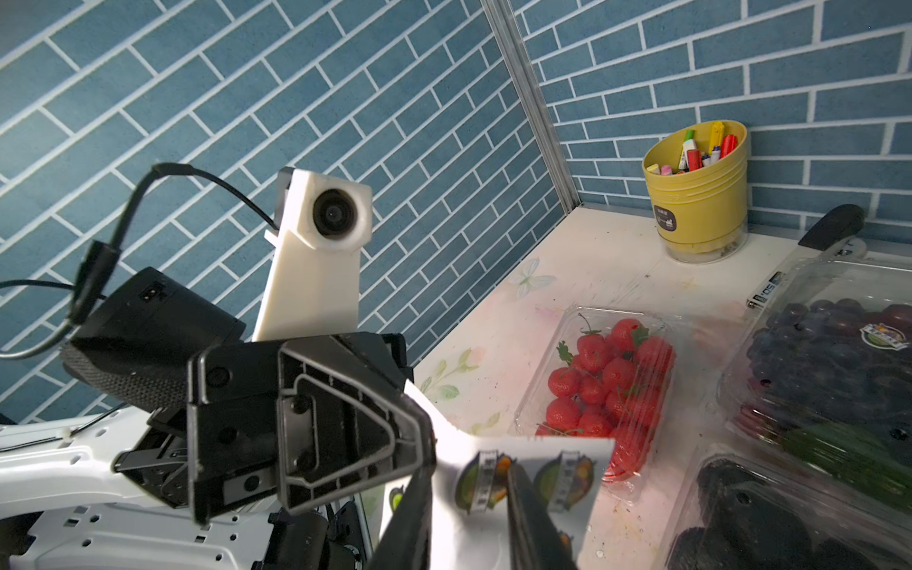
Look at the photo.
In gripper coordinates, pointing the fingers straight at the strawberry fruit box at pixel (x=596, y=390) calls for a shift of 16.5 cm to the right and 18.7 cm down.
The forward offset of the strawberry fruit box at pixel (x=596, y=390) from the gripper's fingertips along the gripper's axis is 24.4 cm.
